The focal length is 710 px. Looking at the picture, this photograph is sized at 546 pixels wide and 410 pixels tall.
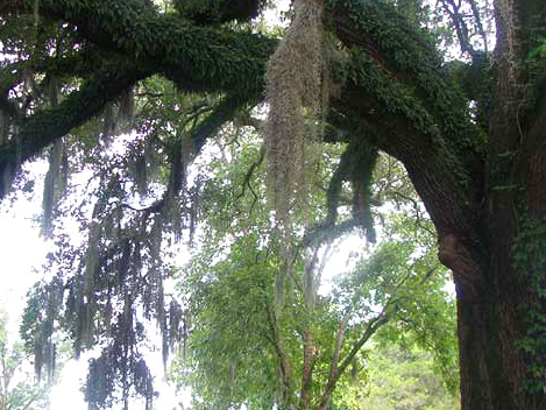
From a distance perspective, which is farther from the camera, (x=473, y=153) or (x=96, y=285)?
(x=96, y=285)

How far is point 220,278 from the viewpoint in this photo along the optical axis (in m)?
11.0

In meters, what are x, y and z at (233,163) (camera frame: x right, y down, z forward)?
(-0.67, -0.69, 11.96)

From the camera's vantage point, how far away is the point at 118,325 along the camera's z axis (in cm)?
873

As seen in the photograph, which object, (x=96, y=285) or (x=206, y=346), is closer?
(x=96, y=285)

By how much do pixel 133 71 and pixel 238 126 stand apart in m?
2.25

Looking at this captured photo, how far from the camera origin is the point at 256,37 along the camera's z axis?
22.2ft

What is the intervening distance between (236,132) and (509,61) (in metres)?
5.20

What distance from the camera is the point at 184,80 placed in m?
6.79

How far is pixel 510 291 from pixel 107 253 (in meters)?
4.79

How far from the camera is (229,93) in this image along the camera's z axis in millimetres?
7185

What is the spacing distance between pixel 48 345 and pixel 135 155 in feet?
8.65

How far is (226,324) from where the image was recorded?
418 inches

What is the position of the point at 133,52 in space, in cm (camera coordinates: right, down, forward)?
(-128, -139, 648)

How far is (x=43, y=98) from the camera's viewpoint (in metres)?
8.80

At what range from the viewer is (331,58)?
591cm

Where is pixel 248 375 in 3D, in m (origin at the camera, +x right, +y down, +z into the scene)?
(-0.39, 2.68, 11.15)

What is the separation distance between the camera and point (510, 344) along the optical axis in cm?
603

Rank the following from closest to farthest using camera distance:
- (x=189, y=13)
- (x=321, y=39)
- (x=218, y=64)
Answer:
(x=321, y=39)
(x=218, y=64)
(x=189, y=13)

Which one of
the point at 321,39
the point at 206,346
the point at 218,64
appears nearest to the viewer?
the point at 321,39

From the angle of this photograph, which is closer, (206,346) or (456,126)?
(456,126)

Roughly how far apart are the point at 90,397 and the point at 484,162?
5.29m

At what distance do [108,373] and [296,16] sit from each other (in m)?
5.44
